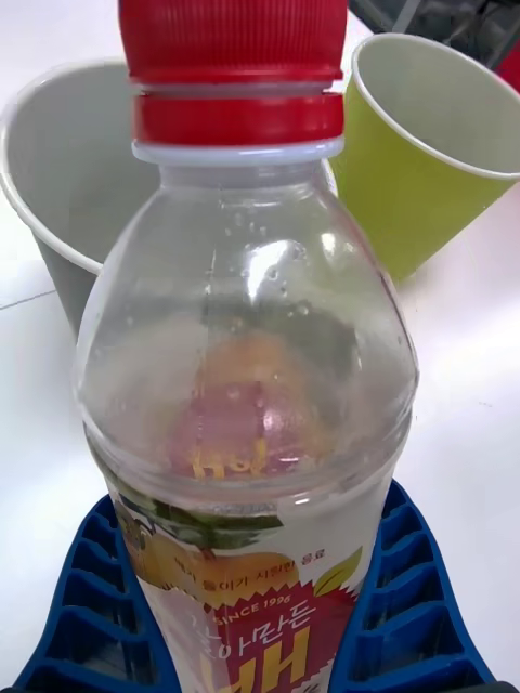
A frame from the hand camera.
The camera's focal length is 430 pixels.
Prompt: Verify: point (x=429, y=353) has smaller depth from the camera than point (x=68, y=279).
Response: no

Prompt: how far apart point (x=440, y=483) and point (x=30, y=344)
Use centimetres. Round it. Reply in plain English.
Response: Approximately 45 cm.

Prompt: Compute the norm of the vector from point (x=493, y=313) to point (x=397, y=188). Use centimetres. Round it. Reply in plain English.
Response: It's about 33 cm.

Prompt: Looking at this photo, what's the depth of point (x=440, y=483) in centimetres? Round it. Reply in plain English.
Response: About 46 cm.

